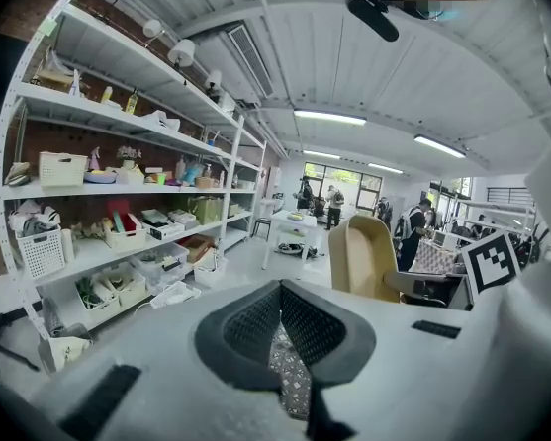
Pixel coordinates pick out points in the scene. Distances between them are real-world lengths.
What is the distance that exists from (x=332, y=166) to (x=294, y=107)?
3.707 m

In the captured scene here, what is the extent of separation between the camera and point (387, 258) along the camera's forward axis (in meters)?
0.220

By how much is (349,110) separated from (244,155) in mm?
2420

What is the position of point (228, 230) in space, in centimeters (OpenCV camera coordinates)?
(-91.5, 20.7, 281.5)

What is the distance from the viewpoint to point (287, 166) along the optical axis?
226.28 inches

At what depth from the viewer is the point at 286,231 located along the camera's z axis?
2059mm

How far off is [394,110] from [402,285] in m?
3.128

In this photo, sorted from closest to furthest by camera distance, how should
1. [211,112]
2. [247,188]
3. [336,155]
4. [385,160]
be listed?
1. [211,112]
2. [247,188]
3. [385,160]
4. [336,155]

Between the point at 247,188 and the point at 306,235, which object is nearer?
the point at 306,235

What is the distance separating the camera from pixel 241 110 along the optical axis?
2435mm

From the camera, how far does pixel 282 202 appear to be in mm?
5816

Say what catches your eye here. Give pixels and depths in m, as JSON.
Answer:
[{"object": "container", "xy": [362, 257], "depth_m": 0.241}]

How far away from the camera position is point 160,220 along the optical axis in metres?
1.096

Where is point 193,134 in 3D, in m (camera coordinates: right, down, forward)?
(-1.130, -1.149, 1.698)

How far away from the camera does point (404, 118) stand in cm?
182.4

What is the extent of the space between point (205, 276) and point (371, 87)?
3.318m

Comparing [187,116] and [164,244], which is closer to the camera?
[164,244]

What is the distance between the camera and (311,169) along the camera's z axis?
215.32 inches
